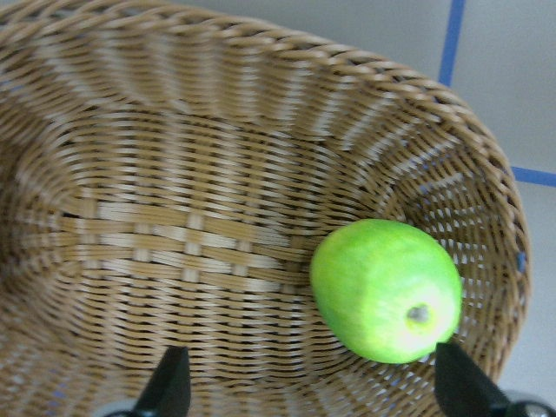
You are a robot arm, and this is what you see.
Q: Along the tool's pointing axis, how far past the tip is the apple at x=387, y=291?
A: 5 centimetres
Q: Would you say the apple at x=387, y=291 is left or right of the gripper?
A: right
